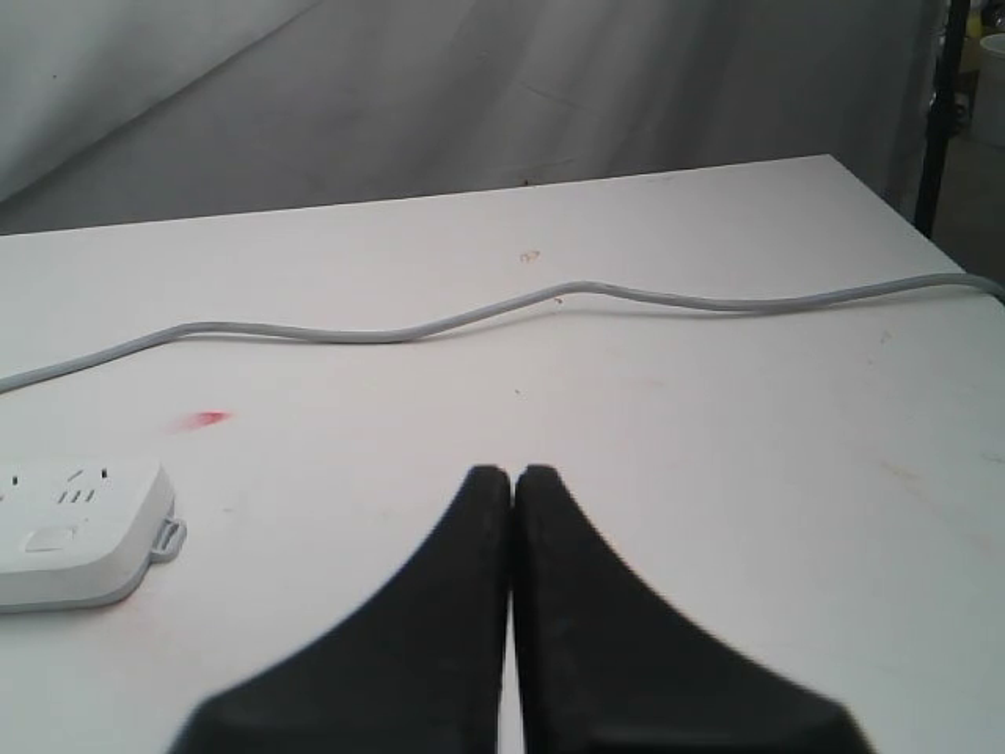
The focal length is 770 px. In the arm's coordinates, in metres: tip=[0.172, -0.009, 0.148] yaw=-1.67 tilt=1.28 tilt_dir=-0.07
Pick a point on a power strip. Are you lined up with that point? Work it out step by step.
Power strip: pixel (71, 534)
Going straight down, the gripper lands: below the picture
Error right in the picture ≈ -0.193 m
Error up in the picture ≈ 0.138 m
Picture right, in the arm's axes = (cos(yaw), sin(yaw)) = (cos(-1.67), sin(-1.67)) = (-0.099, -0.995)
Picture up, in the arm's axes = (-sin(yaw), cos(yaw)) = (0.995, -0.099)
Move = error right · picture right + error up · picture up = -0.193 · (-0.099, -0.995) + 0.138 · (0.995, -0.099) = (0.156, 0.178) m
Target = tip + move = (0.172, -0.009) + (0.156, 0.178) = (0.328, 0.169) m
Distance to move = √(0.156² + 0.178²) = 0.237 m
Lined up (within 0.02 m)? 0.237 ≥ 0.02, so no
